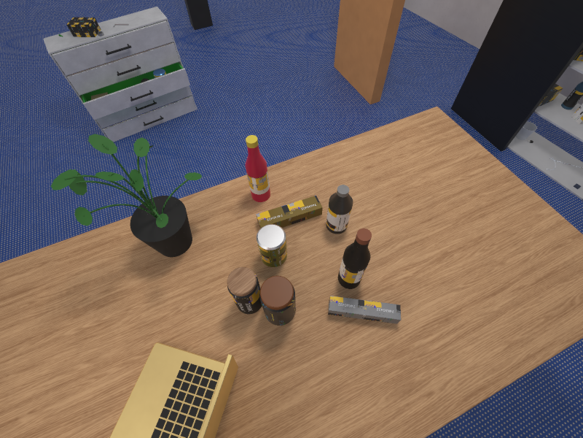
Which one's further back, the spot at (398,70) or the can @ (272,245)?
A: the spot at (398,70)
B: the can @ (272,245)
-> A: the spot at (398,70)
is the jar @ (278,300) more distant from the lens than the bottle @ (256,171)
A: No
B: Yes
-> A: No
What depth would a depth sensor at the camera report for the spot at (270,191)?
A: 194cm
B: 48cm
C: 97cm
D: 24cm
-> C: 97cm
